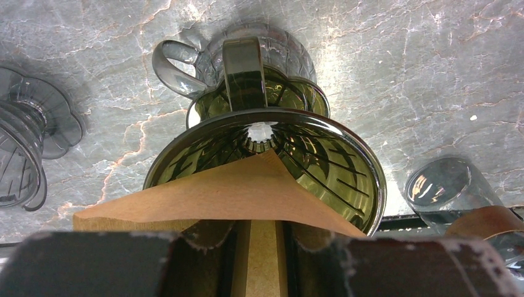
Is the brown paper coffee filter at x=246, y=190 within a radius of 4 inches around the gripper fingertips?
yes
